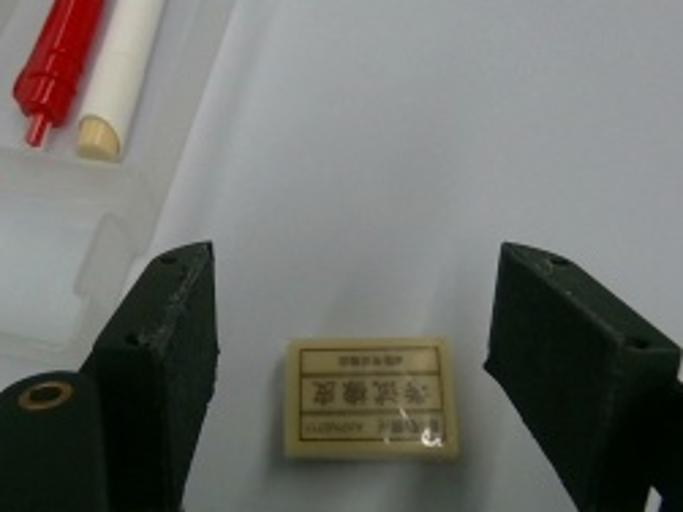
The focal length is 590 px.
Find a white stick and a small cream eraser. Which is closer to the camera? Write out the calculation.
White stick: pixel (126, 47), depth ≈ 15.6 cm
Small cream eraser: pixel (371, 404), depth ≈ 11.5 cm
Compare the depths: 11.5 < 15.6
Closer: small cream eraser
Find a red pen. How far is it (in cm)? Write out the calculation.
Location: (50, 74)
Endpoints: (46, 21), (90, 37)
Size in the image = sqrt((90 - 46)^2 + (37 - 21)^2) = 47 px
Physical size ≈ 1.2 cm
Depth = focal length * physical size / size in the image = 590 * 1.2 / 47 = 15.1 cm
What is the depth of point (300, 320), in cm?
13.2
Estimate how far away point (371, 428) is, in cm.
11.4
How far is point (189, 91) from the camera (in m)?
0.160
